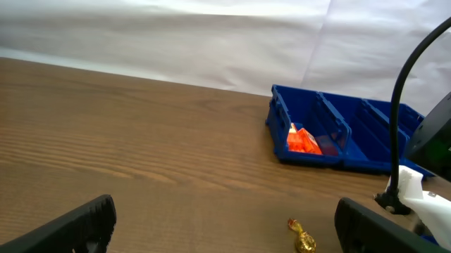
[request] How far to the left or right of where the gripper is pointing is the tray at (338, 137)? Roughly is fine.
[reply] 174 mm right, roughly.
[request] Say the depth of the tray at (338, 137). Roughly is fine.
[reply] I'd say 368 mm.
